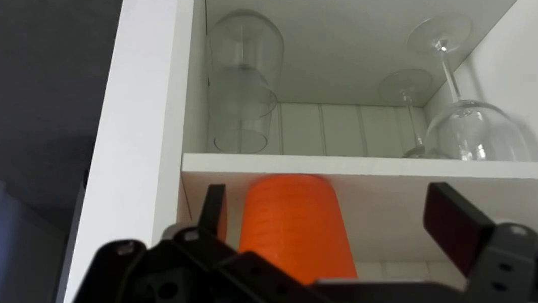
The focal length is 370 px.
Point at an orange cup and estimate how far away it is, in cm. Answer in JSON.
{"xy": [297, 227], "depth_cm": 19.6}
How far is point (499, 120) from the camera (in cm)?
36.9
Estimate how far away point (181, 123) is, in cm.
23.1
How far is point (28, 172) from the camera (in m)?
3.620
